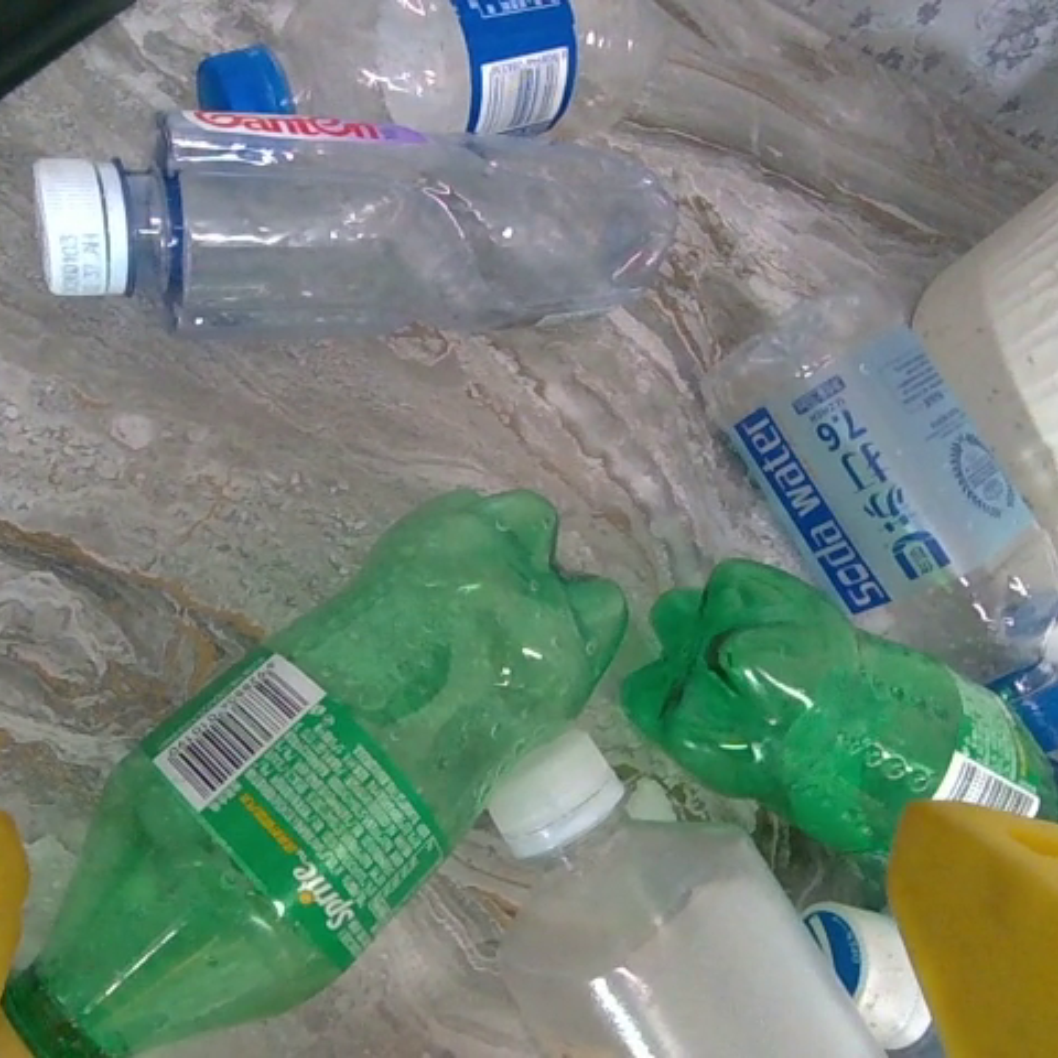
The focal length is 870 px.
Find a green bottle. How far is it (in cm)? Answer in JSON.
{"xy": [236, 880], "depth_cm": 15.0}
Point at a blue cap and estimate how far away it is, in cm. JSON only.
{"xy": [245, 78], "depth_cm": 23.8}
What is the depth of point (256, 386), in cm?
24.7
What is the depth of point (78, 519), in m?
0.215
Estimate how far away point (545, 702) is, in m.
0.185
